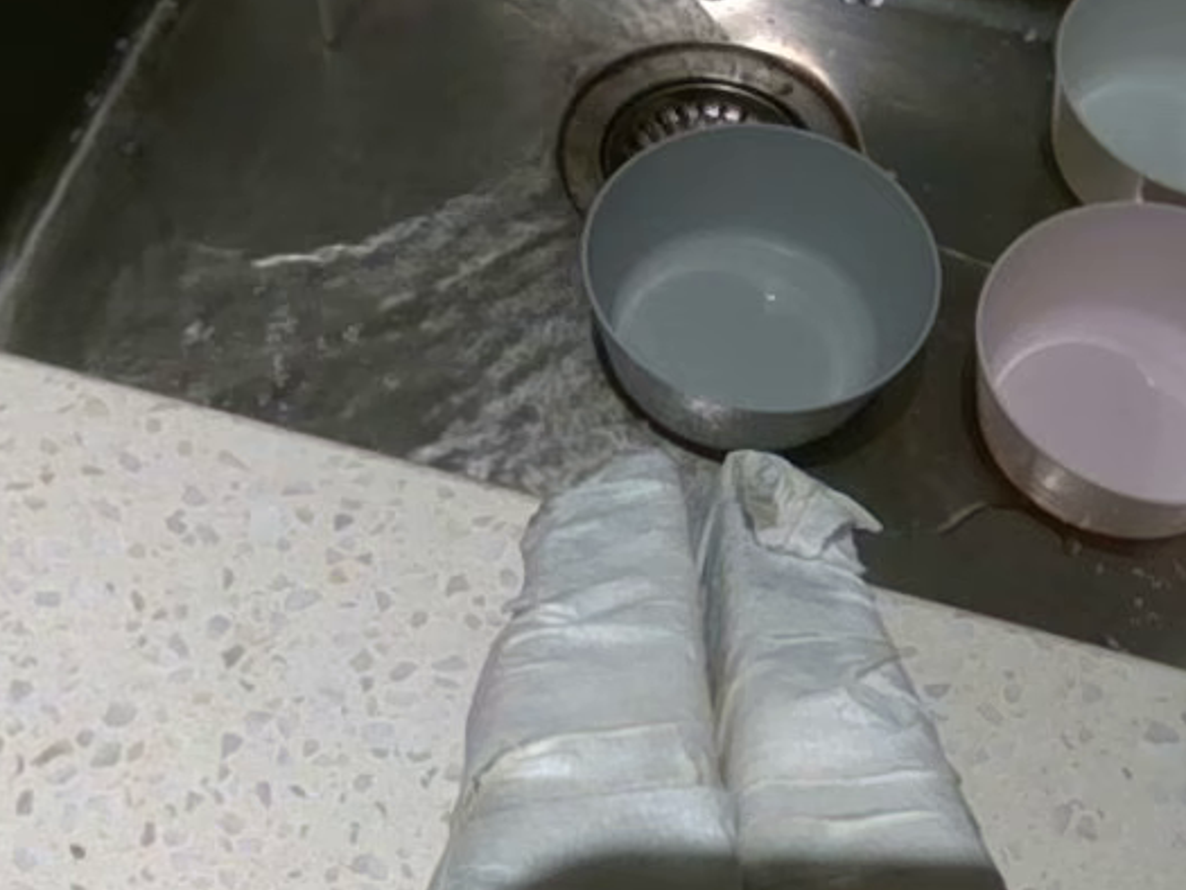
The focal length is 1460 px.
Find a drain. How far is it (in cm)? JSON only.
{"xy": [676, 89], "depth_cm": 58.9}
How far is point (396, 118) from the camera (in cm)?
57.5
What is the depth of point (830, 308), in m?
0.536
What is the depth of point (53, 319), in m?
0.528
